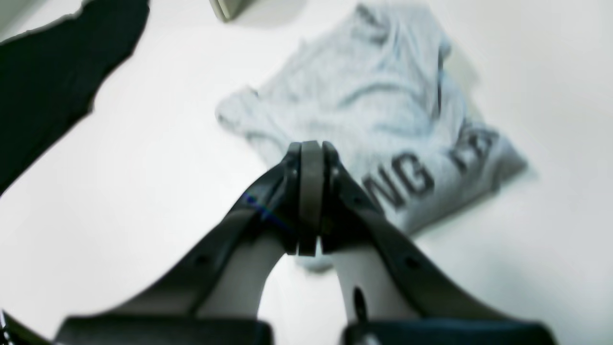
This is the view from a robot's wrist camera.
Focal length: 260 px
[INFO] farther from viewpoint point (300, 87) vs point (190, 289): point (300, 87)
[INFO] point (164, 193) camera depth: 29.7 centimeters
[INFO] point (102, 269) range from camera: 26.1 centimeters
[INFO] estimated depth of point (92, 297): 24.5 centimeters
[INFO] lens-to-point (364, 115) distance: 28.5 centimeters
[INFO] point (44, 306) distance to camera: 25.2 centimeters
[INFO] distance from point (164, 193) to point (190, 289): 28.2 centimeters
